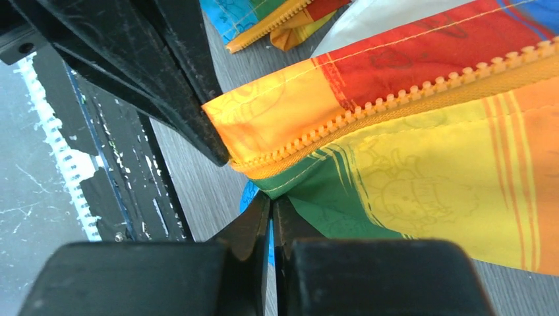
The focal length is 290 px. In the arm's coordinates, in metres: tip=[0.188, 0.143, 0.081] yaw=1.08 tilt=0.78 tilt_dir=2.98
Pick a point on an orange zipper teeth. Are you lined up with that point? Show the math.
Orange zipper teeth: pixel (515, 59)
Going straight down, the gripper lands at: (301, 171)
Gap right in the image ≈ 0.087 m
Gap up in the image ≈ 0.058 m
Image right, in the arm's axes = (cos(yaw), sin(yaw)) = (cos(1.08), sin(1.08)) = (0.471, 0.882)
Image up, in the arm's axes = (-sin(yaw), cos(yaw)) = (-0.882, 0.471)
Move = gap right × image right + gap up × image up = 0.087 × (0.471, 0.882) + 0.058 × (-0.882, 0.471) = (-0.010, 0.104) m
Goal = tip + move = (0.188, 0.143) + (-0.010, 0.104) = (0.178, 0.247) m
Length of the move = √((-0.010)² + 0.104²) = 0.104 m
Lined up (within 0.02 m)? 0.104 ≥ 0.02, so no
